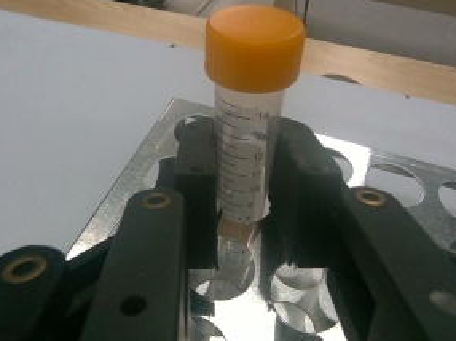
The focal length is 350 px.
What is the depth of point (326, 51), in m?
0.351
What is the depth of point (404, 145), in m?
0.235
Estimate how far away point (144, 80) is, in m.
0.272
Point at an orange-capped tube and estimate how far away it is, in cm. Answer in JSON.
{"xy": [254, 32], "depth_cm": 6.0}
